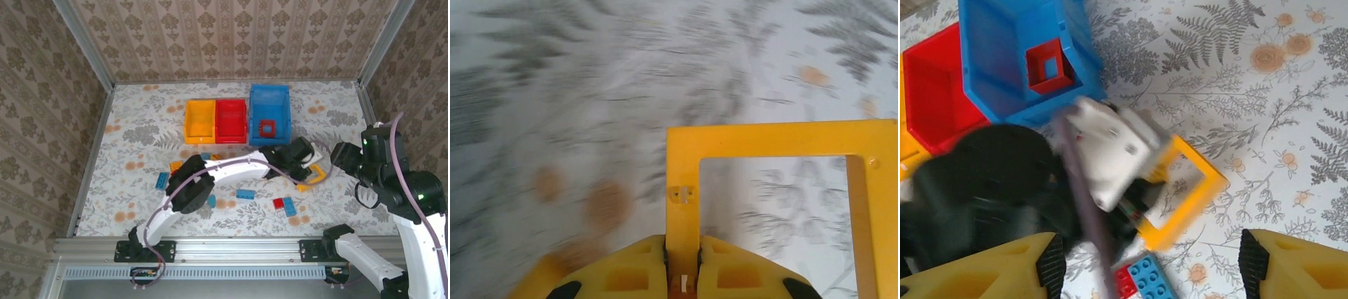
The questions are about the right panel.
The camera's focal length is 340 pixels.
The along-axis distance from the fingertips to the small red brick at (1124, 284) works out to 202 millimeters.
Relative to the end effector, the small red brick at (1124, 284) falls on the left.
Aiming the end effector at the blue brick at (1153, 281) requires, in the camera image, a move down.
Per the wrist feed, pointing the jaws at the small red brick at (1124, 284) needs a move down.
Ignoring sideways offset, the blue brick at (1153, 281) is ahead of the fingertips along the gripper's axis by 191 millimeters.
